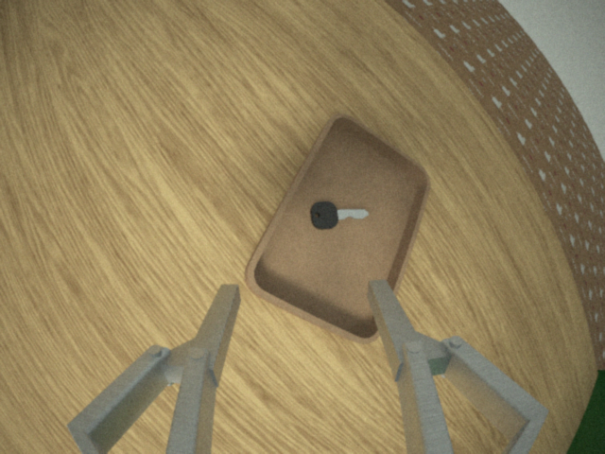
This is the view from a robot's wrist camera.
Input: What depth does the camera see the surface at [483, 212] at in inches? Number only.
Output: 11.3
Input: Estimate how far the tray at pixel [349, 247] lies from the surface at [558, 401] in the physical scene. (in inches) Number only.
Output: 18.6
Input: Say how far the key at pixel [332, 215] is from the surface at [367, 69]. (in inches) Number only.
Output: 7.0
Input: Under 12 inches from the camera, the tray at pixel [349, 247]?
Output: Yes
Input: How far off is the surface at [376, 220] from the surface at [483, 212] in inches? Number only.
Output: 6.1
